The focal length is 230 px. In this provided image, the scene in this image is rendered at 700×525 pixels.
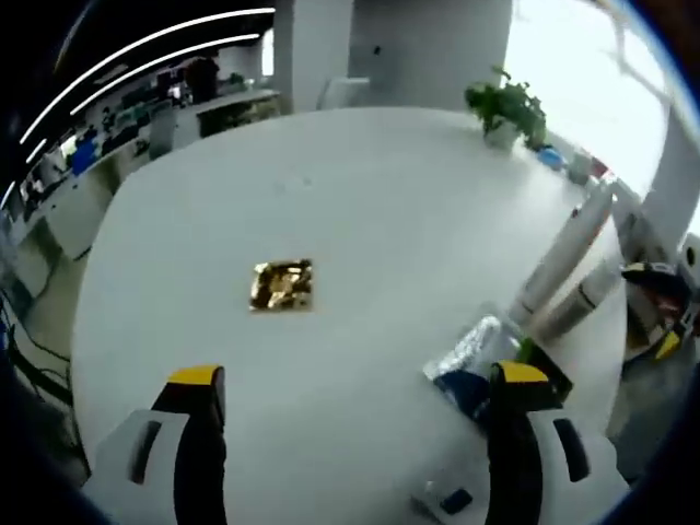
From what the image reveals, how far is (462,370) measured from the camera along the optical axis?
0.173 m

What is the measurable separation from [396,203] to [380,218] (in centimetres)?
4.8

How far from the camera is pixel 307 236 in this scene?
0.928 ft

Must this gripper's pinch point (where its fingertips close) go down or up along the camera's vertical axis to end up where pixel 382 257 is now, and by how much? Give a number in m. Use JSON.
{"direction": "up", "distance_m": 0.055}

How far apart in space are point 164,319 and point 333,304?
19.3 cm

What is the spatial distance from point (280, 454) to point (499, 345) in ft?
0.714

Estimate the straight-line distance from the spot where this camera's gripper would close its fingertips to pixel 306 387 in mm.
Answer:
74

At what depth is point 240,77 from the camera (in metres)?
2.333

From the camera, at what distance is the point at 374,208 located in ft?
1.085

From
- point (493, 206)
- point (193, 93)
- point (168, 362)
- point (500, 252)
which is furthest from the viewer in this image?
point (193, 93)

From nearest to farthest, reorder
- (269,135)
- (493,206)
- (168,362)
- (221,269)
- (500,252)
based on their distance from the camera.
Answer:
(168,362) < (221,269) < (500,252) < (493,206) < (269,135)

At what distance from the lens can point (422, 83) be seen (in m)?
2.090

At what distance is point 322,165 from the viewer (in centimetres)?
42.6

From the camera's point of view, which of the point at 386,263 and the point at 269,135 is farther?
the point at 269,135

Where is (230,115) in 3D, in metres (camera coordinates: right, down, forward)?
(-1.586, -1.848, 2.206)

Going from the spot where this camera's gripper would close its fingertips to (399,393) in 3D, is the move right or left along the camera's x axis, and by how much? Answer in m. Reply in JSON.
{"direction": "right", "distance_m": 0.038}

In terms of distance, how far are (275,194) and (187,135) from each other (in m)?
1.847

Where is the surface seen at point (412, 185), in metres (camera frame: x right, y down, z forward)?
(0.102, -0.135, 0.390)

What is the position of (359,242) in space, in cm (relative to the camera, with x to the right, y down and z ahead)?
(0.5, -2.3, 28.0)

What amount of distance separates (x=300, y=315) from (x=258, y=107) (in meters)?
3.164

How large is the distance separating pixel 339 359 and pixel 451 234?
22.2 centimetres

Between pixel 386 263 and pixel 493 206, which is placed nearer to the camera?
pixel 386 263

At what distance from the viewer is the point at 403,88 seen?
2301mm

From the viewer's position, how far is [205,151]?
516 millimetres

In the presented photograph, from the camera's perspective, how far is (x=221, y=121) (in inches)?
86.04

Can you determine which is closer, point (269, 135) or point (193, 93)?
point (269, 135)

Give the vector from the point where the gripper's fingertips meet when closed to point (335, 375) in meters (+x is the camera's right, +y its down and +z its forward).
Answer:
(-0.014, 0.043, 0.049)
